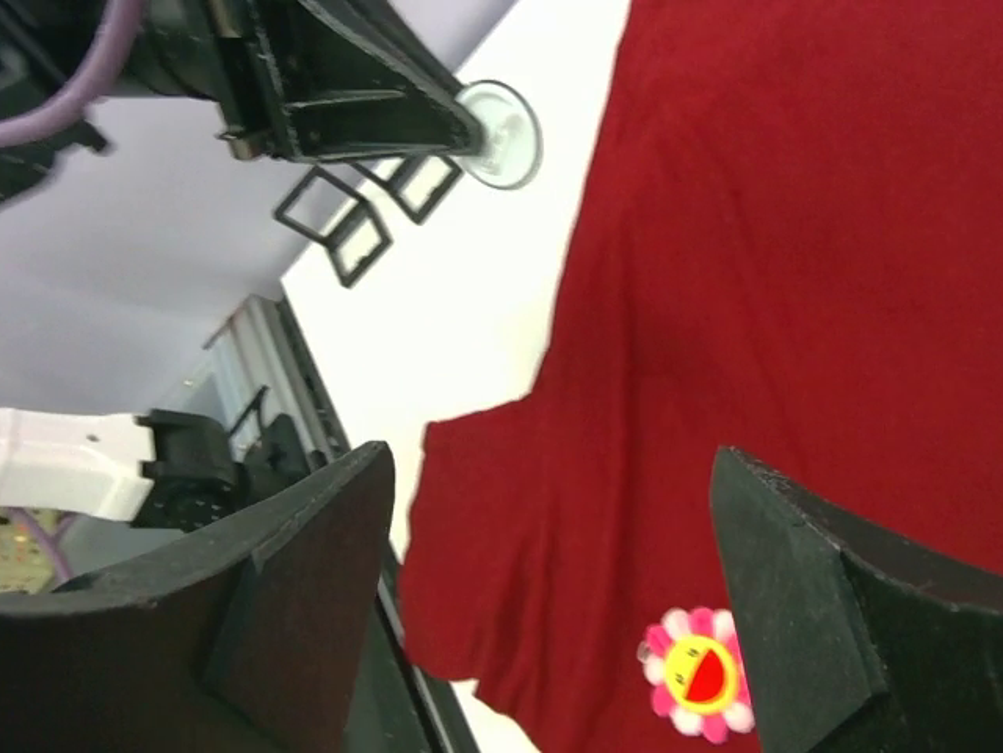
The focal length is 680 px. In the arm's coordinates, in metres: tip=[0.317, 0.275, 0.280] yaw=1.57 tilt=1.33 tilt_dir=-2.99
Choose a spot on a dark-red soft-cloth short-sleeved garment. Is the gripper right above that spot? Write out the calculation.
Dark-red soft-cloth short-sleeved garment: pixel (898, 283)
Going straight down, the gripper lands at: (821, 585)
Offset right in the picture ≈ 0.068 m
Offset up in the picture ≈ 0.163 m
Picture right, in the arm's axes = (cos(yaw), sin(yaw)) = (cos(1.57), sin(1.57)) = (0.001, 1.000)
Picture up, in the arm's axes = (-sin(yaw), cos(yaw)) = (-1.000, 0.001)
Move = offset right × picture right + offset up × picture up = 0.068 × (0.001, 1.000) + 0.163 × (-1.000, 0.001) = (-0.163, 0.068) m
New position = tip + move = (0.317, 0.275) + (-0.163, 0.068) = (0.154, 0.343) m
Length of the move = √((-0.163)² + 0.068²) = 0.177 m
Lined up (within 0.02 m)? 0.177 ≥ 0.02, so no
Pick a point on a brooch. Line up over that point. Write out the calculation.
Brooch: pixel (691, 659)
Going straight down, the gripper lands at: (821, 585)
Offset right in the picture ≈ -0.069 m
Offset up in the picture ≈ -0.035 m
Picture right, in the arm's axes = (cos(yaw), sin(yaw)) = (cos(1.57), sin(1.57)) = (0.001, 1.000)
Picture up, in the arm's axes = (-sin(yaw), cos(yaw)) = (-1.000, 0.001)
Move = offset right × picture right + offset up × picture up = -0.069 × (0.001, 1.000) + (-0.035) × (-1.000, 0.001) = (0.035, -0.069) m
New position = tip + move = (0.317, 0.275) + (0.035, -0.069) = (0.352, 0.206) m
Length of the move = √(0.035² + (-0.069)²) = 0.077 m
Lined up already (within 0.02 m)? 0.077 ≥ 0.02, so no
